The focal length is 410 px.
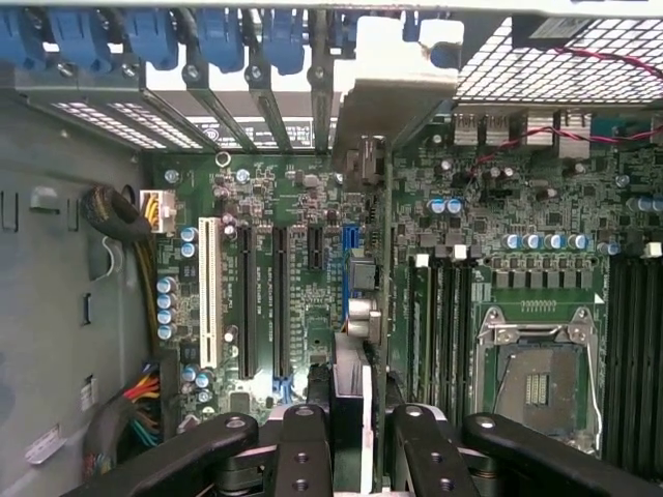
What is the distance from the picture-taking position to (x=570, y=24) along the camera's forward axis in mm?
102

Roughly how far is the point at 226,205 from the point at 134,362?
0.10 m

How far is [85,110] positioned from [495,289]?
0.746 ft

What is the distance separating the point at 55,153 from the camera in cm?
16.2

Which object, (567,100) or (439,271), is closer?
(567,100)

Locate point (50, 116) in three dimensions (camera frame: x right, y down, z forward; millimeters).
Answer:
(-110, -54, 158)

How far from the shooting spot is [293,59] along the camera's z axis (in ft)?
0.40

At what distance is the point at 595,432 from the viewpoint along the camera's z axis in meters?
0.25

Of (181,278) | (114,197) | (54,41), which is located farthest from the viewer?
(181,278)

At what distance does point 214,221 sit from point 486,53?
0.16 metres

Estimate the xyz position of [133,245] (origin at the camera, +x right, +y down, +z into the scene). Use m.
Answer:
(-0.110, -0.004, 0.226)

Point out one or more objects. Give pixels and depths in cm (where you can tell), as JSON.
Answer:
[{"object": "CPU socket", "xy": [535, 378], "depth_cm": 25.0}, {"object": "gpu", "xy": [375, 259]}]

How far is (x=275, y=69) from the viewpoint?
131mm

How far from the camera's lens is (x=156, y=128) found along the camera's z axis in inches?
7.19

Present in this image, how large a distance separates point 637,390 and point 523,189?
0.477 ft

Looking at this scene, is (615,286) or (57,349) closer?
(57,349)

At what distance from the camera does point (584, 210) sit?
0.25 m

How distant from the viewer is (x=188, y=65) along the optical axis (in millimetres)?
130
